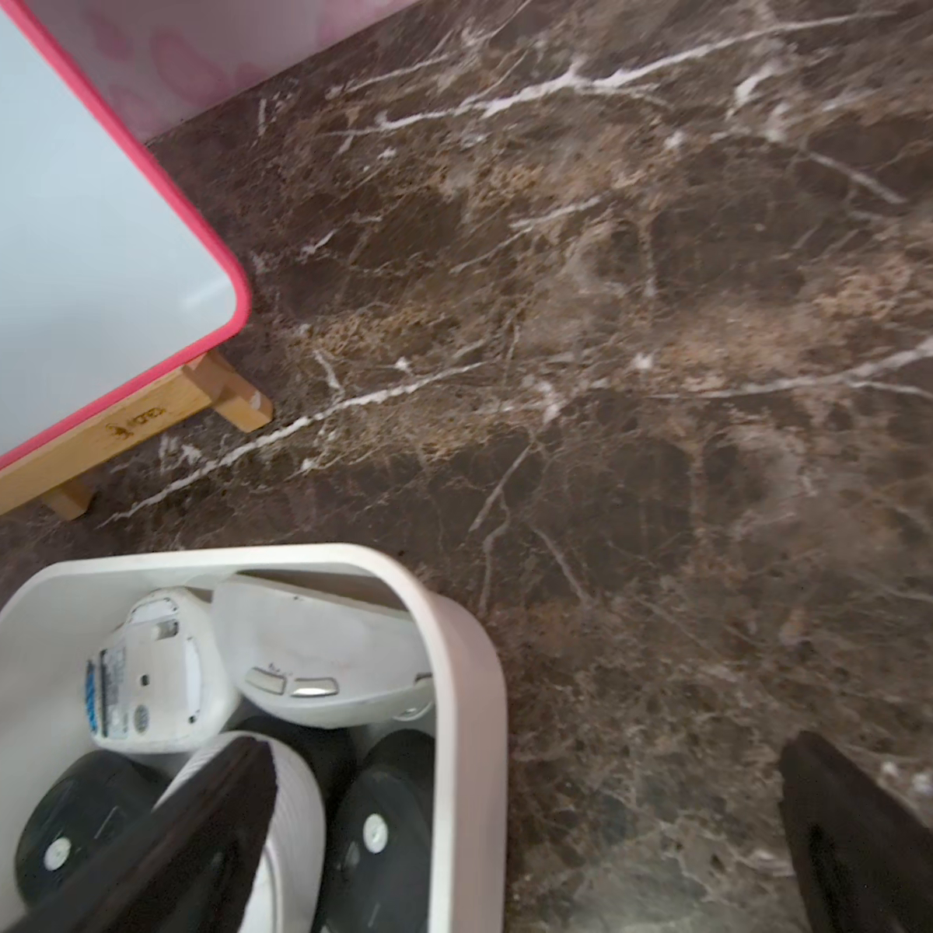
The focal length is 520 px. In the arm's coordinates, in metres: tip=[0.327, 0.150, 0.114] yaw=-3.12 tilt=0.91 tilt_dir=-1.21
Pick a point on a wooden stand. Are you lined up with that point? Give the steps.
Wooden stand: at (205, 383)
Spot straight below the gripper: (635, 732)
Offset right in the picture ≈ -0.184 m
Offset up in the picture ≈ 0.139 m
Picture right, in the arm's axes = (cos(yaw), sin(yaw)) = (cos(-3.12), sin(-3.12)) = (-1.000, -0.022)
Picture up, in the arm's axes = (-sin(yaw), cos(yaw)) = (0.022, -1.000)
Move = offset right * picture right + offset up * picture up = -0.184 * (-1.000, -0.022) + 0.139 * (0.022, -1.000) = (0.187, -0.135) m
Target = tip + move = (0.327, 0.150) + (0.187, -0.135) = (0.514, 0.015) m
Length of the move = sqrt(0.187^2 + (-0.135)^2) = 0.231 m
Lined up (within 0.02 m)? 0.231 >= 0.02, so no
